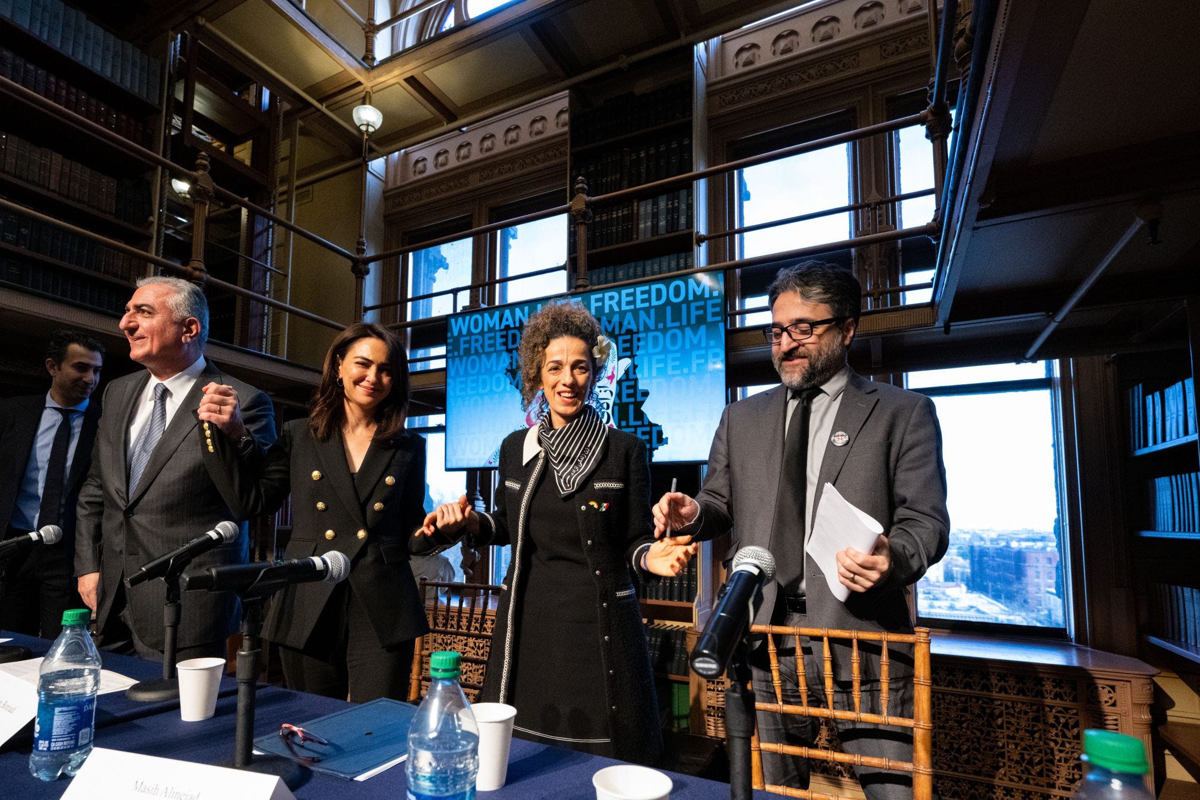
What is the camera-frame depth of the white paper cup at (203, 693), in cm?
102.2
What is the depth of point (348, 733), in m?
0.935
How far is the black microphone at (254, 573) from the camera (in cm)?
76.8
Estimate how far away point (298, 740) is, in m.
0.907
